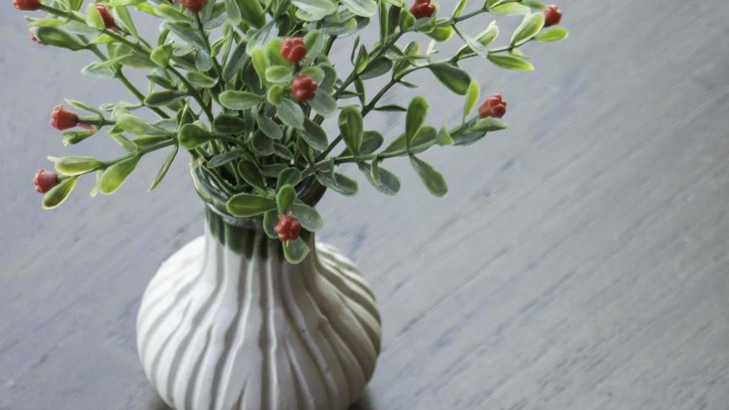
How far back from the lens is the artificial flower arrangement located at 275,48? Approximately 69.0 cm.
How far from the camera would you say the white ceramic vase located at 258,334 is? Approximately 79.5 cm.
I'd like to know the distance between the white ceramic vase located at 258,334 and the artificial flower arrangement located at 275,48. Approximately 14.4 cm.
